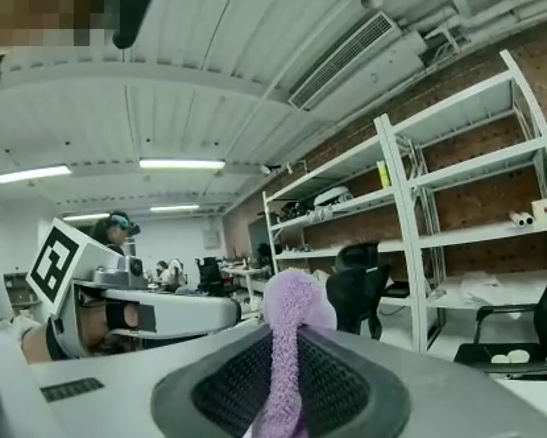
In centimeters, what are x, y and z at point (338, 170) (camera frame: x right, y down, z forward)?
(69.3, -52.5, 205.7)

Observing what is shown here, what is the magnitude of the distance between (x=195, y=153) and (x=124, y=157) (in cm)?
123.2

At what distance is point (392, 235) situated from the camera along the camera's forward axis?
1.978 metres

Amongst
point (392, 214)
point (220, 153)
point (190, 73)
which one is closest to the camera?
point (190, 73)

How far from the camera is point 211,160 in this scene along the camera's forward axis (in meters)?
2.924

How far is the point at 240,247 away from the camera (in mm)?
5677

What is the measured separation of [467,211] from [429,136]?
74.8 centimetres

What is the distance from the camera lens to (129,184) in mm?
3913

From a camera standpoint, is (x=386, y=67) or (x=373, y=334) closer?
(x=373, y=334)

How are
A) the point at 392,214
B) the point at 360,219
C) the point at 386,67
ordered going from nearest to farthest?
the point at 386,67
the point at 392,214
the point at 360,219

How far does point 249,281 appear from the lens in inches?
167.94

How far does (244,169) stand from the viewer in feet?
13.569

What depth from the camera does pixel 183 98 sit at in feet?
6.586

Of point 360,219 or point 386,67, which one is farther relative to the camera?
point 360,219

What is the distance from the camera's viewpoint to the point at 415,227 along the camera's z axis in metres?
1.197

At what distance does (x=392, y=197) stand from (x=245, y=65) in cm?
192.4

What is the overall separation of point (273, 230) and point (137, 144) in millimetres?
2481

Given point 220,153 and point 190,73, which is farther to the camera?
point 220,153

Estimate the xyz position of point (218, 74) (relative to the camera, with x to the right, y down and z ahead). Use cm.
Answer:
(-57.4, -146.8, 176.2)

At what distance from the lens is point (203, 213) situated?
6479 mm

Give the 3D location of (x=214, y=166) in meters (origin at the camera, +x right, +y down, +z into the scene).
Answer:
(-0.925, -0.812, 3.010)

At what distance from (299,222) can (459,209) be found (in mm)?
1674

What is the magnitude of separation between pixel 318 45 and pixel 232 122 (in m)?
1.508
